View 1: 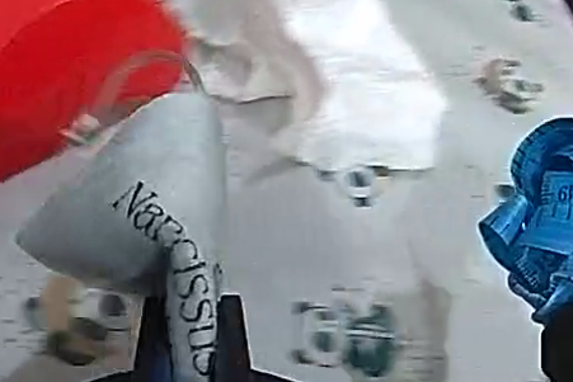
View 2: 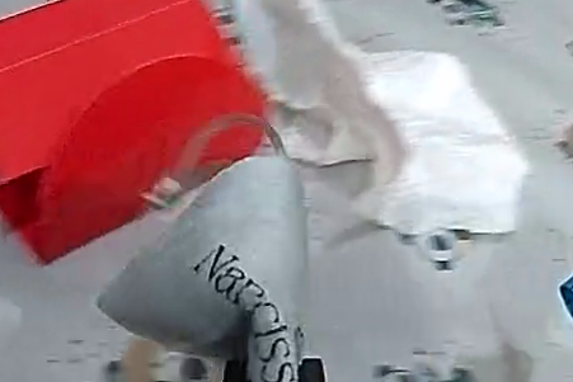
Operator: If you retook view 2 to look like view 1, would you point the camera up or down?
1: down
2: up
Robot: 1
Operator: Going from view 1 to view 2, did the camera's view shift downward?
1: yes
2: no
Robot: 2
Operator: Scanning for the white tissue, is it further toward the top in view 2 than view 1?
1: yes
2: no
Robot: 2
